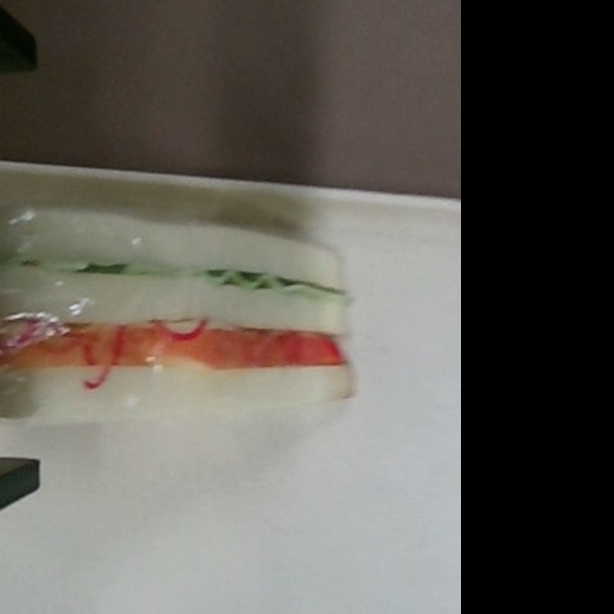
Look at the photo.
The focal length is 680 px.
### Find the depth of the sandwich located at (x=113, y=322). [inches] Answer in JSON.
{"result_in": 6.6}

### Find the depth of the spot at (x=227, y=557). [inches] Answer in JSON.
{"result_in": 8.8}

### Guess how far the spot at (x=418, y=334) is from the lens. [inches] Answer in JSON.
{"result_in": 8.6}

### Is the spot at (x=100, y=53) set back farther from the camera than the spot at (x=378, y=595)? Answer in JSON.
{"result": true}

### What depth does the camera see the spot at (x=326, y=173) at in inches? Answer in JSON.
{"result_in": 9.1}

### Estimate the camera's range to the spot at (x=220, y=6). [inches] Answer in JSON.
{"result_in": 9.5}

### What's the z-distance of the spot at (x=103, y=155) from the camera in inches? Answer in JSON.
{"result_in": 9.6}

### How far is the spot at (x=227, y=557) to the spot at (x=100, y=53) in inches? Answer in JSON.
{"result_in": 7.1}

